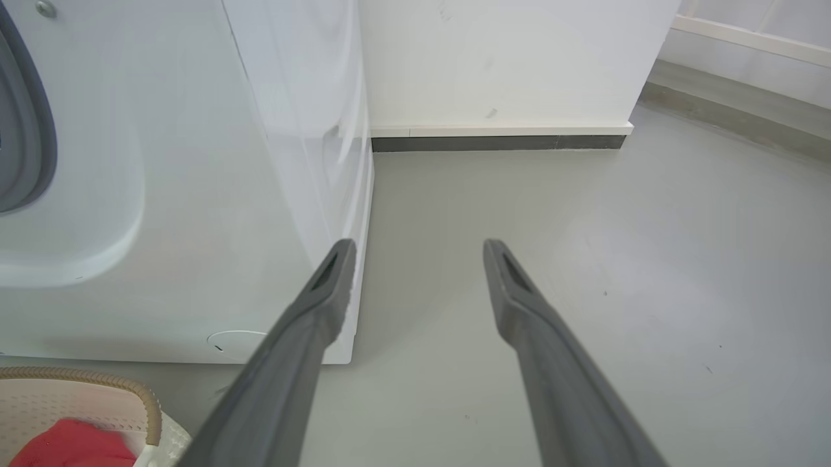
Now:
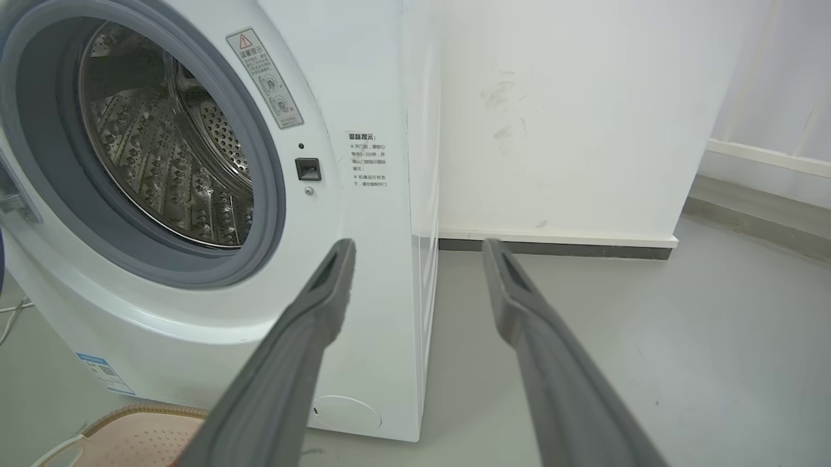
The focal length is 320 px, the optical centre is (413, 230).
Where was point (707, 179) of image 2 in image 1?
[666, 64]
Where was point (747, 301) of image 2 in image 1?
[697, 189]
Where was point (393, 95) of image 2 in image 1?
out of view
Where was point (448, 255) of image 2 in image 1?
[385, 157]
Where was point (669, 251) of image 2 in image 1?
[622, 139]
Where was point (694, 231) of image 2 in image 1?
[648, 117]
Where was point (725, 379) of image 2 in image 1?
[672, 268]
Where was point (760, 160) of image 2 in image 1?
[722, 39]
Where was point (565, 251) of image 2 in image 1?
[516, 144]
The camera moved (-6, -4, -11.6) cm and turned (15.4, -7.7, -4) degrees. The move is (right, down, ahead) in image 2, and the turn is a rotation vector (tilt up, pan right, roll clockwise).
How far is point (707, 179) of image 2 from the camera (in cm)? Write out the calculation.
Same point in image 1: (666, 64)
Lens distortion: too large to triangulate
Depth by eye ≈ 128.4 cm
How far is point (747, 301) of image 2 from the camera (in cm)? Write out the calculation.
Same point in image 1: (697, 189)
Lens distortion: too large to triangulate
Depth by eye ≈ 76.8 cm
